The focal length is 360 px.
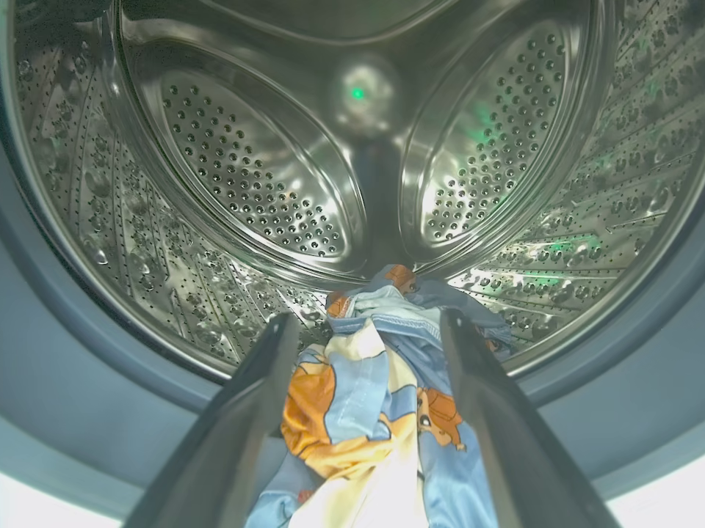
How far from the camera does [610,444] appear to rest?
0.160 metres

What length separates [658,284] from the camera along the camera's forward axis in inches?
6.40

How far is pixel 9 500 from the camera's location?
12.1 cm

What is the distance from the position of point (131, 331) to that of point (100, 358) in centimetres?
2.9

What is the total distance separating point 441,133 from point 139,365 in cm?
34.9

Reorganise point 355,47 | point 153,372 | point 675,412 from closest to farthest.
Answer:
point 675,412, point 153,372, point 355,47

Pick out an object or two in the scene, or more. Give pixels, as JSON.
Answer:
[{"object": "perforated steel drum", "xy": [240, 169]}]

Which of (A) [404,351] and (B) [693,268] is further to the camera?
(A) [404,351]

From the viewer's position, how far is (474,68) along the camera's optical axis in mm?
350

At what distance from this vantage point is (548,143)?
1.199 feet

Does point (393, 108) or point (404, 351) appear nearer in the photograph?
point (404, 351)

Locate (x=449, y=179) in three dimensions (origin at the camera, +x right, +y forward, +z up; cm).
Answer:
(11.4, 41.2, 9.9)

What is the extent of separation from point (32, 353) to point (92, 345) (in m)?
0.035

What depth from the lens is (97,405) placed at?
16.1 centimetres

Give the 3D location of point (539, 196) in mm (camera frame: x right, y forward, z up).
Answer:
(207, 380, 74)

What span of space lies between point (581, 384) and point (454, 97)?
30.5cm

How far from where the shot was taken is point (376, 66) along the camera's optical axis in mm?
345

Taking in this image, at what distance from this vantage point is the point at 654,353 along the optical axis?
15.5 centimetres
